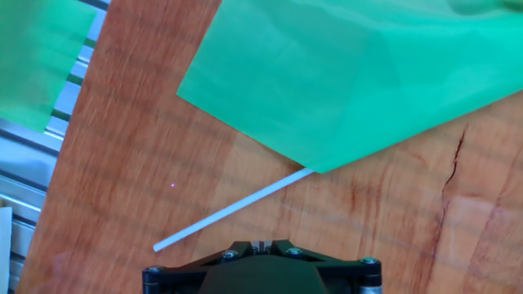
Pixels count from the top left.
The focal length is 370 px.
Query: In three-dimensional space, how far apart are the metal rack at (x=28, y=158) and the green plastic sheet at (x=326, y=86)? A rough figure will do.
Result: 32 cm
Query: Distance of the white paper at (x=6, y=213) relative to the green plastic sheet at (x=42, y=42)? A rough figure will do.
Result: 18 cm
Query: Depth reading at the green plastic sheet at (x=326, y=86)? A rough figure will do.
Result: 37 cm
